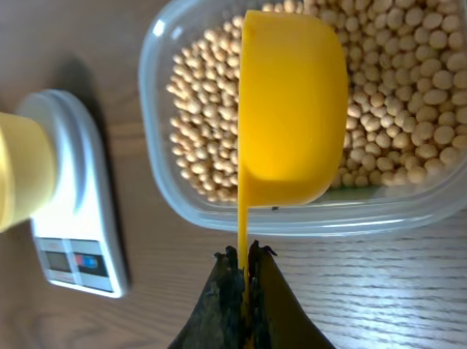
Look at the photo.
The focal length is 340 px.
Aligning the TCP with the scale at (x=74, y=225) requires a shift to the left.
In the eye-in-hand camera, the up/down gap between the gripper's aim and the scoop at (x=293, y=90) is five centimetres up.
The fingertips would draw even with the scoop at (x=293, y=90) after a forward move of two centimetres.
The fingertips would draw even with the scale after a forward move of twenty-two centimetres.
